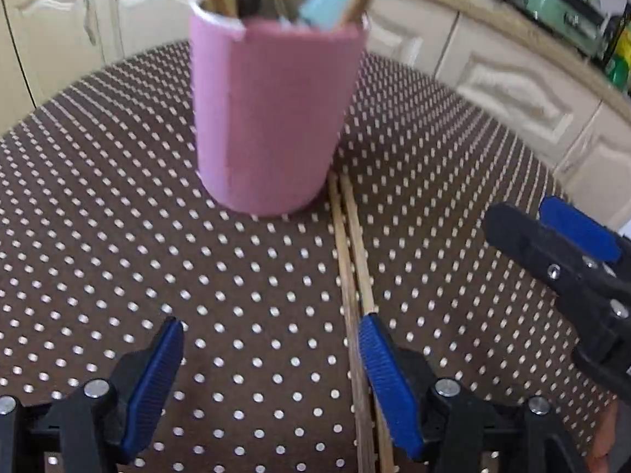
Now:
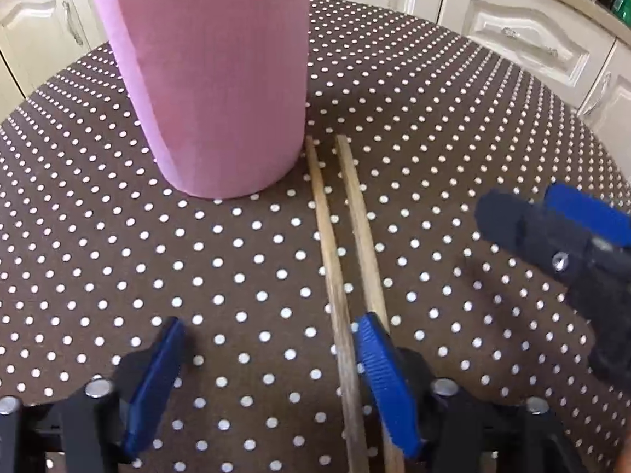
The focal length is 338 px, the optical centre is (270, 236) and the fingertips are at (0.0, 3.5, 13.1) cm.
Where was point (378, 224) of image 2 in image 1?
[382, 250]
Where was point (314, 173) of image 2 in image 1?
[334, 202]
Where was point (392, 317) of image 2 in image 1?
[390, 321]
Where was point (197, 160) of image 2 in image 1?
[248, 181]
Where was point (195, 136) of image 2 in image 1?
[252, 162]
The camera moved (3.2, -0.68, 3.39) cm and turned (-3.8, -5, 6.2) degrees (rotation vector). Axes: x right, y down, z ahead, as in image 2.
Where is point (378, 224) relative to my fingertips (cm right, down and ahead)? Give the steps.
In image 1: (382, 250)
Lens distortion: small
Without the rotation = (382, 250) rotated by (3.8, 5, -6.2) degrees = (416, 213)
Shift in x = 416 − 378 = 38 px
Pixels from centre = 416 − 270 = 146 px
Depth = (focal length × move right − pixels from centre × move ahead) ÷ shift = (338 × 3.2 − 146 × 3.39) ÷ 38 = (1081.6 − 494.94) ÷ 38 = 586.66 ÷ 38 = 15.4 cm
Right of the camera ≈ 5.2 cm
Down from the camera ≈ -0.6 cm
Offset = (right, down, depth) − fingertips = (5.2, -0.6, 15.4) − (0.0, 3.5, 13.1) = (5.2, -4.1, 2.3) cm
Between the fingers? no
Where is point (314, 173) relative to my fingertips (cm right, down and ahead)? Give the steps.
In image 1: (334, 202)
Lens distortion: small
Without the rotation = (334, 202) rotated by (3.8, 5, -6.2) degrees = (360, 170)
Shift in x = 360 − 314 = 46 px
Pixels from centre = 360 − 270 = 90 px
Depth = (focal length × move right − pixels from centre × move ahead) ÷ shift = (338 × 3.2 − 90 × 3.39) ÷ 46 = (1081.6 − 305.1) ÷ 46 = 776.5 ÷ 46 = 16.9 cm
Right of the camera = (x − centre x) × depth ÷ focal length = (314 − 270) × 16.9 ÷ 338 = 2.2 cm
Down from the camera = (y − centre y) × depth ÷ focal length = (173 − 236) × 16.9 ÷ 338 = -3.1 cm
Offset = (right, down, depth) − fingertips = (2.2, -3.1, 16.9) − (0.0, 3.5, 13.1) = (2.2, -6.6, 3.8) cm
Between the fingers? no
